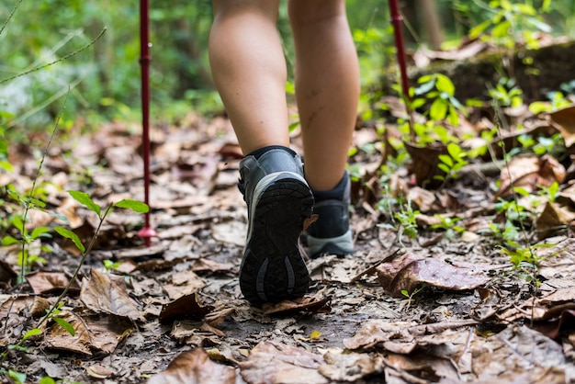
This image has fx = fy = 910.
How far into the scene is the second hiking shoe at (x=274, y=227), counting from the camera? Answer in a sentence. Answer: The z-distance from the camera to the second hiking shoe at (x=274, y=227) is 1.31 m.
